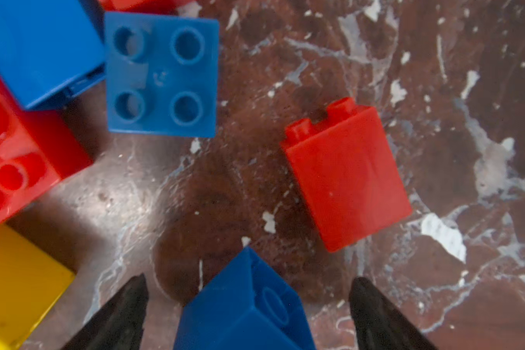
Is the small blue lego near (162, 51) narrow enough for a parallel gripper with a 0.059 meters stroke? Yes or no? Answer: Yes
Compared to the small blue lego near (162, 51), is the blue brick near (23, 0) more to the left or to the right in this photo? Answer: Left
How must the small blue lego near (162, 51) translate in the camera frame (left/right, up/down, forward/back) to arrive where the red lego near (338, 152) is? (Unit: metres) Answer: Right 0.054 meters / down 0.028 meters / forward 0.011 meters
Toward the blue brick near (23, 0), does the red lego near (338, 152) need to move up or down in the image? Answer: Up
